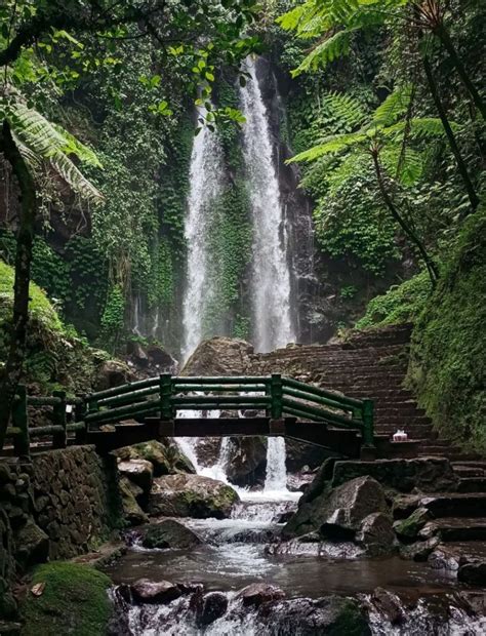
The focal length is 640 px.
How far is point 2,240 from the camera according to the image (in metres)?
18.9

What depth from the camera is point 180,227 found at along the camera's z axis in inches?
1010

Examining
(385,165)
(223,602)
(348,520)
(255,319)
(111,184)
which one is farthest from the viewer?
(255,319)

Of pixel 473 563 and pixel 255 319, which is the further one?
pixel 255 319

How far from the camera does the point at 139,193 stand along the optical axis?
21.7m

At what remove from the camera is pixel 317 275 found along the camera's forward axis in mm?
25312

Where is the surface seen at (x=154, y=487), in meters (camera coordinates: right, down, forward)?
(-1.73, 3.32, 12.48)

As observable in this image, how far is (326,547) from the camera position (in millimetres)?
8773

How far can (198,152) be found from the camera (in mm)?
27172

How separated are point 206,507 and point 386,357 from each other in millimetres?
5698

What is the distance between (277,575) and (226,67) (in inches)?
984

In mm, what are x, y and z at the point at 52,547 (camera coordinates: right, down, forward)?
(-2302, 2774, 7723)

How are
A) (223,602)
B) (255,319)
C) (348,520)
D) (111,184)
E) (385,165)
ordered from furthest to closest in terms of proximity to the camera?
(255,319)
(111,184)
(385,165)
(348,520)
(223,602)

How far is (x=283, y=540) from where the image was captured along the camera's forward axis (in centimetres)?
980

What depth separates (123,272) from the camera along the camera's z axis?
873 inches

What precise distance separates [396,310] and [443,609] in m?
13.0

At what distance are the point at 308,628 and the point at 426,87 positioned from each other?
12361 mm

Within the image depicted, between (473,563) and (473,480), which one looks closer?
(473,563)

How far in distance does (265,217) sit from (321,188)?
2642mm

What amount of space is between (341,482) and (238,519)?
2622 mm

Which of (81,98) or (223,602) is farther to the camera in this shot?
(81,98)

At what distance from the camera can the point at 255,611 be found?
6.41m

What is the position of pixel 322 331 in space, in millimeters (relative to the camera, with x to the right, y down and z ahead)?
(3057, 533, 24547)
